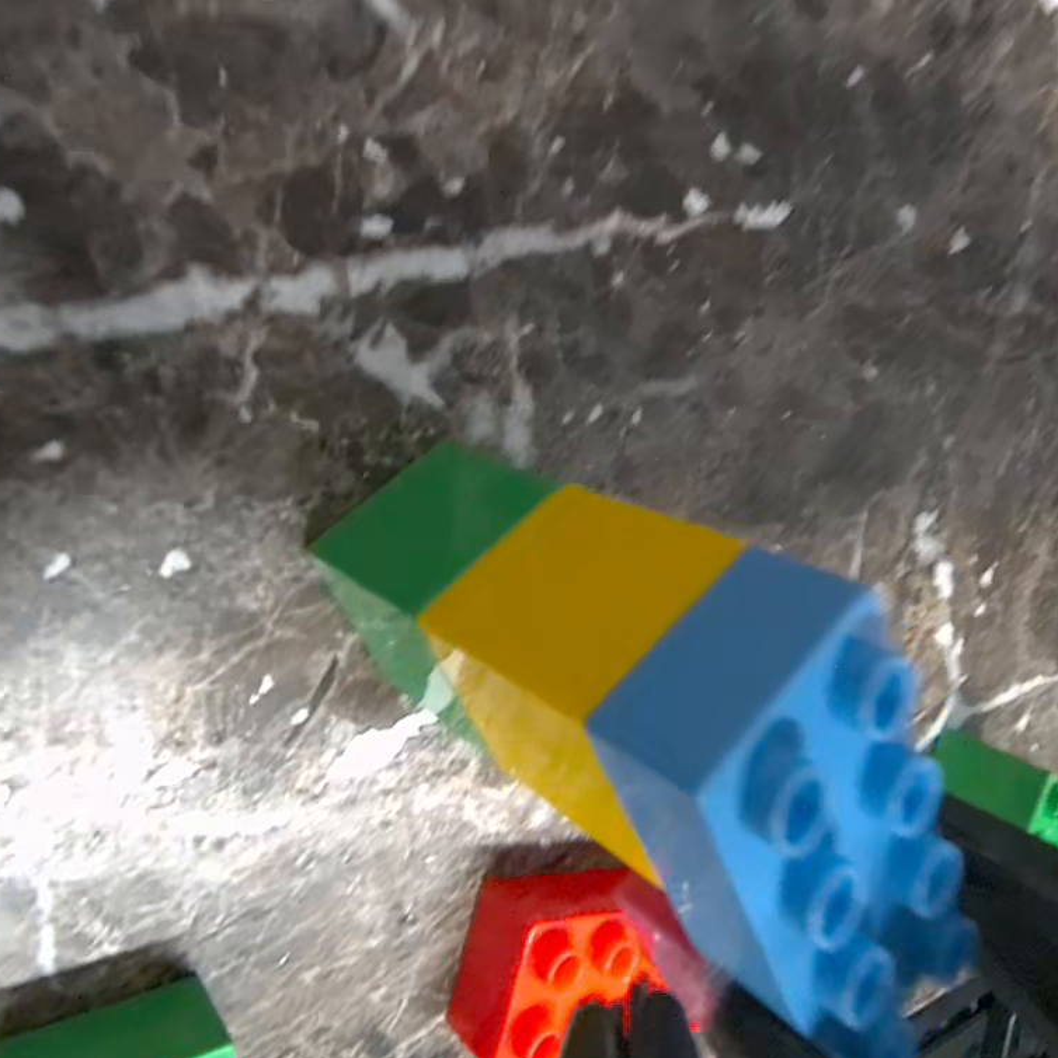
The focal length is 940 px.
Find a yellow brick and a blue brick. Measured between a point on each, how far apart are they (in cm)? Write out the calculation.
Yellow brick: pixel (599, 571), depth ≈ 12.7 cm
Blue brick: pixel (778, 787), depth ≈ 9.3 cm
Difference in the image plane ≈ 2.5 cm
Depth difference = 12.7 − 9.3 = 3.4 cm
Distance = √(difference in the image plane² + depth difference²) = √(2.5² + 3.4²) = 4.2 cm
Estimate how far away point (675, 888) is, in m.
0.114
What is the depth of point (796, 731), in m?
0.098
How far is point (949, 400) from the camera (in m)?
0.288
